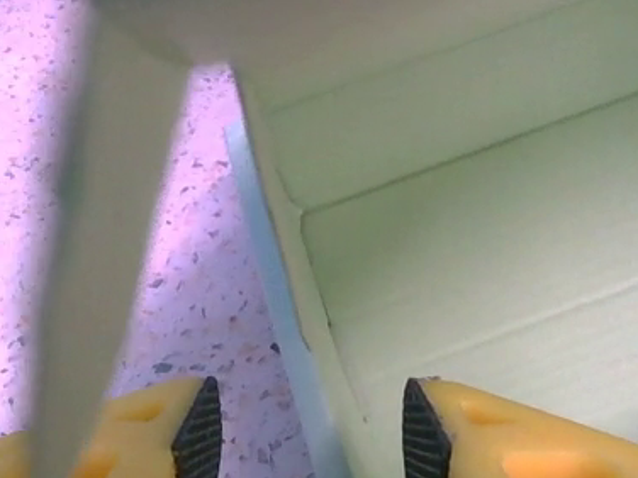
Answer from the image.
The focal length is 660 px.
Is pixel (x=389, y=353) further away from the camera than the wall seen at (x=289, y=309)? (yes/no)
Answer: yes
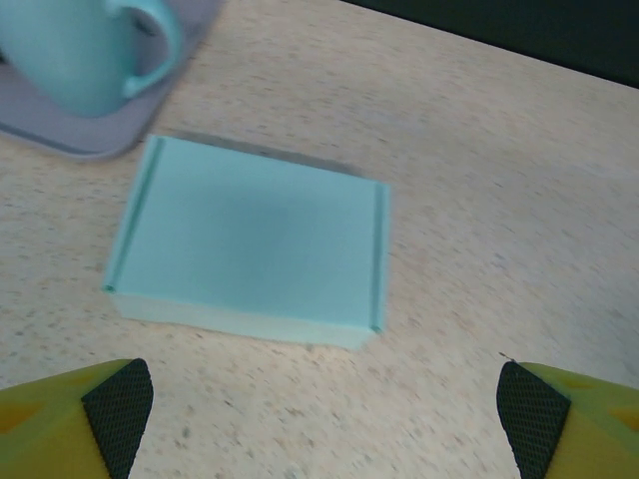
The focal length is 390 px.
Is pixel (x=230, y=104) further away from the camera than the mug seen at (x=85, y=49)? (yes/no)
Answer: yes
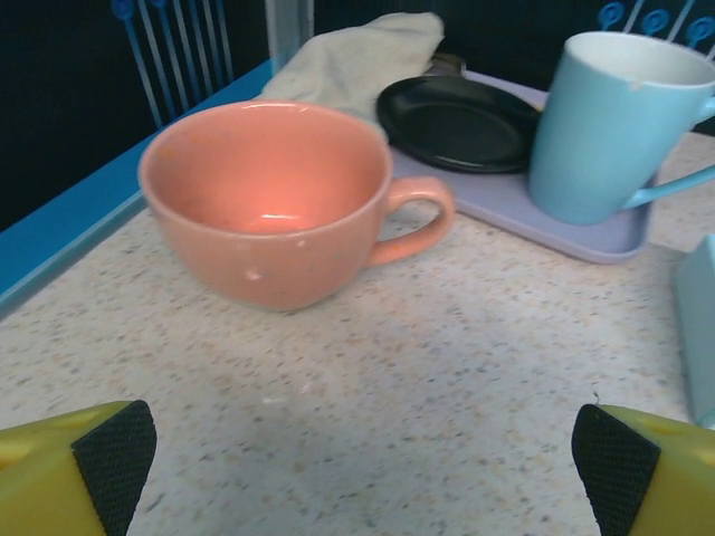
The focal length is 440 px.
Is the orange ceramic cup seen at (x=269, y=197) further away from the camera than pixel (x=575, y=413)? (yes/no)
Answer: yes
